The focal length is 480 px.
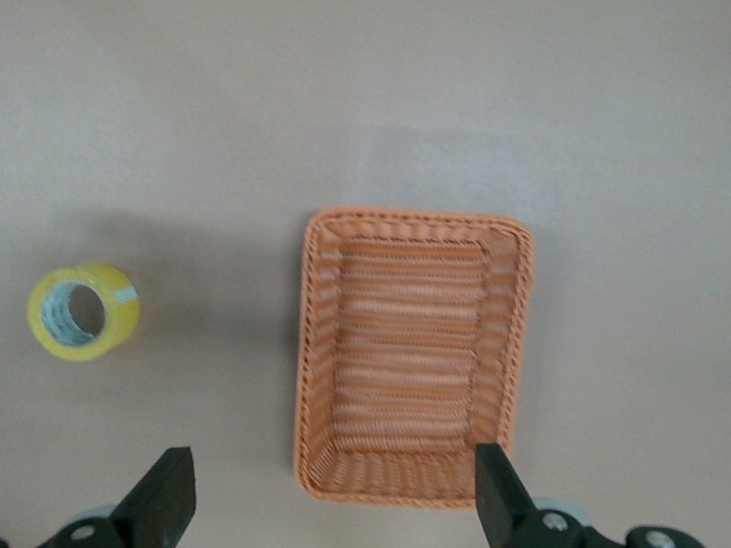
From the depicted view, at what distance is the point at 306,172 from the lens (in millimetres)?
564

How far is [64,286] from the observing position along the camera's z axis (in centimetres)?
56.6

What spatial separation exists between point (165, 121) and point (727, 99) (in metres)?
0.647

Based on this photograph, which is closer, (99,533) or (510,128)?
(99,533)

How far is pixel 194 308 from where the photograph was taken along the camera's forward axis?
59.0cm

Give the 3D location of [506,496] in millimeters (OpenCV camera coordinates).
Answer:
(35, 55, 116)

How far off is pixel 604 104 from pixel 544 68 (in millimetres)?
80

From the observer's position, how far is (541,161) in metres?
0.555

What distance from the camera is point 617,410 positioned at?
0.591m

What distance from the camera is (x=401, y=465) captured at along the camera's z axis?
0.593 meters

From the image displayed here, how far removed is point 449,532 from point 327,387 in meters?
0.257

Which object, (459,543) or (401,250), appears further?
(459,543)

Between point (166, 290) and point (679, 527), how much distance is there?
2.365 ft

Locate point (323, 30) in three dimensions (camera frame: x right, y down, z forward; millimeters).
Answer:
(-48, -276, 543)

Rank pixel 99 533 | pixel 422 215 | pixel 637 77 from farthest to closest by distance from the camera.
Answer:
pixel 637 77
pixel 422 215
pixel 99 533

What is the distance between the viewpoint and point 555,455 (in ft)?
1.971

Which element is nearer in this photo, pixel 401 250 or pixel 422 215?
pixel 422 215

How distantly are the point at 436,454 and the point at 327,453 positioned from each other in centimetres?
13.8

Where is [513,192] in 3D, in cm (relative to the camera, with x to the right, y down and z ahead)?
(17.4, -9.6, 56.0)

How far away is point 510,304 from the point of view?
0.523 meters

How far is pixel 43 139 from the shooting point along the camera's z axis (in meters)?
0.568

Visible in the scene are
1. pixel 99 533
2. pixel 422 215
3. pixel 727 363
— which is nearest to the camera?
pixel 99 533

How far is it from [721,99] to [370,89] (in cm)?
39.9
